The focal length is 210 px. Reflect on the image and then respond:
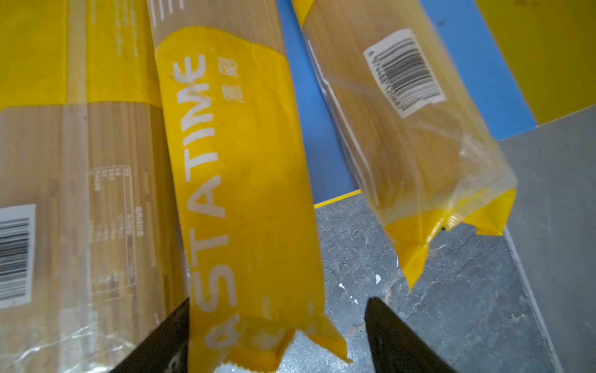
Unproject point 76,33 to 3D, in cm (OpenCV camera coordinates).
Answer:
(-11.4, -7.8, 11.4)

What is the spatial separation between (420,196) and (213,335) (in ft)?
0.324

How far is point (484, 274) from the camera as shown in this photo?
0.271 metres

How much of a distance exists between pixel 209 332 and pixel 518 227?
1.316 ft

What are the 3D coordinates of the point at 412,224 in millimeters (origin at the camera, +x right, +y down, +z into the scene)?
(58, 17, 96)

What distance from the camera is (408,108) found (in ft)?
0.319

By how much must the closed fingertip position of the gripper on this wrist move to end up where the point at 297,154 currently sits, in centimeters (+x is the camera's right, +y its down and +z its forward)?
(0.6, -6.5, 0.5)

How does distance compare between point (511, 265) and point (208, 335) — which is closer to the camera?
point (208, 335)

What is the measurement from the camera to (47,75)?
10.7 centimetres

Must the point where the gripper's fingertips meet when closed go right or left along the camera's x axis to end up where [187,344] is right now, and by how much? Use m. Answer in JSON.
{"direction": "left", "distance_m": 0.035}

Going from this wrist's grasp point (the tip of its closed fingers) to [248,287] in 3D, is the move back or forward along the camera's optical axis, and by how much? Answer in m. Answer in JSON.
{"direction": "back", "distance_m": 0.018}

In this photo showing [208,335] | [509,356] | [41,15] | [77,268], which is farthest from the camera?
[509,356]

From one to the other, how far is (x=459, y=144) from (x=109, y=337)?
171mm

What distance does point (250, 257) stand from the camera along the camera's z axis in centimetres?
7.9

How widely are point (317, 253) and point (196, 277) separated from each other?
0.164 ft

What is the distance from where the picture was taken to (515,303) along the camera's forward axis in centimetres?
26.7

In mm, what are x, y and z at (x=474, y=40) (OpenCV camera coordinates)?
(142, -103, 158)

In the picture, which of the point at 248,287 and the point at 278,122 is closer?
the point at 248,287

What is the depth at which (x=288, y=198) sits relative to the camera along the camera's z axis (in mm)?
91

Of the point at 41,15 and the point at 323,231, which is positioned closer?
the point at 41,15

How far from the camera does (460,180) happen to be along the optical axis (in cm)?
8.9

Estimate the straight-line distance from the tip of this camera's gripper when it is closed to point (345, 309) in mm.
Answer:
199

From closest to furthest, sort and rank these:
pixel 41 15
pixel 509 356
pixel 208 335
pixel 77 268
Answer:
pixel 208 335 → pixel 77 268 → pixel 41 15 → pixel 509 356

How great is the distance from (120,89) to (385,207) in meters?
0.150

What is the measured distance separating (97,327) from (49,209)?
5.4 centimetres

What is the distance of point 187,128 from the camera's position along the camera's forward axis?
8.7 cm

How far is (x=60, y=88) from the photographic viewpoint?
10.6 cm
